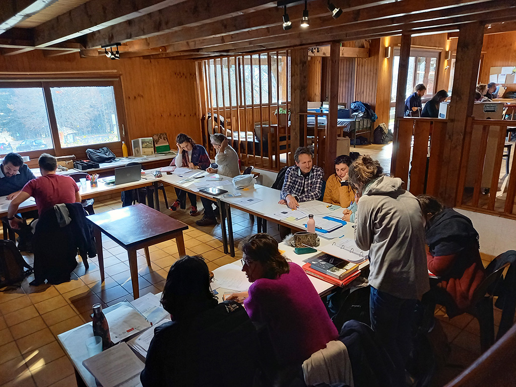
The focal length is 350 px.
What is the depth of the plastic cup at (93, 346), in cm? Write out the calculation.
Edge pixels: (93, 335), (93, 356)
Physical size ≈ 10.4 cm
Size in pixels = 356 - 335 = 21 px
Distance from the camera = focal length · physical size / size in pixels = 350 · 10.4 / 21 = 173.3 cm
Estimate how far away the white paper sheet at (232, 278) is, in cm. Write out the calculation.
Edge pixels: (214, 283), (251, 283)
Physical size ≈ 25.8 cm
Size in pixels = 251 - 214 = 37 px
Distance from the camera = focal length · physical size / size in pixels = 350 · 25.8 / 37 = 244.1 cm
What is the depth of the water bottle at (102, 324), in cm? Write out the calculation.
Edge pixels: (94, 304), (105, 349)
Physical size ≈ 24.6 cm
Size in pixels = √((105 - 94)² + (349 - 304)²) = 46 px
Distance from the camera = focal length · physical size / size in pixels = 350 · 24.6 / 46 = 187.2 cm
